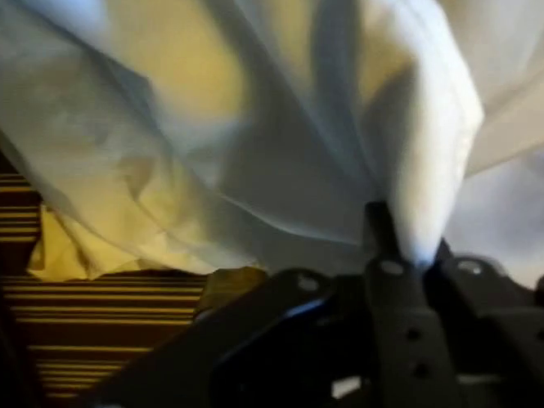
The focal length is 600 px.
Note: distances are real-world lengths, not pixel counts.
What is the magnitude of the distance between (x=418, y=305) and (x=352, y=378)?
0.096 feet

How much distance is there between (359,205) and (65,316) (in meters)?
0.429

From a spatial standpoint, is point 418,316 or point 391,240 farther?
point 391,240

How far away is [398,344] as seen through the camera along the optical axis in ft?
0.312

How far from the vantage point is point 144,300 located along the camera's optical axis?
50.6 cm

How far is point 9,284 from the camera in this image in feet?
1.664

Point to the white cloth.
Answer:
(287, 91)

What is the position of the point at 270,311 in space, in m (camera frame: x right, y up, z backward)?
(0.000, -0.020, -0.111)

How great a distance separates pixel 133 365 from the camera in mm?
97

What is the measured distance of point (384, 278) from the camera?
12.3 centimetres

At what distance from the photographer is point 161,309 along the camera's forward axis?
0.510 m

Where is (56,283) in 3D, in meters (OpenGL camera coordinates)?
(-0.179, -0.066, -0.503)

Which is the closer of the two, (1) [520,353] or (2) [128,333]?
(1) [520,353]

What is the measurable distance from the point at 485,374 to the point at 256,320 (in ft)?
0.132

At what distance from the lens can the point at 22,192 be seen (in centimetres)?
45.3

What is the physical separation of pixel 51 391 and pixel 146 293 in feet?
0.548

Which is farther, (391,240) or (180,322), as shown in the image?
(180,322)

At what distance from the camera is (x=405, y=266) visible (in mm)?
131
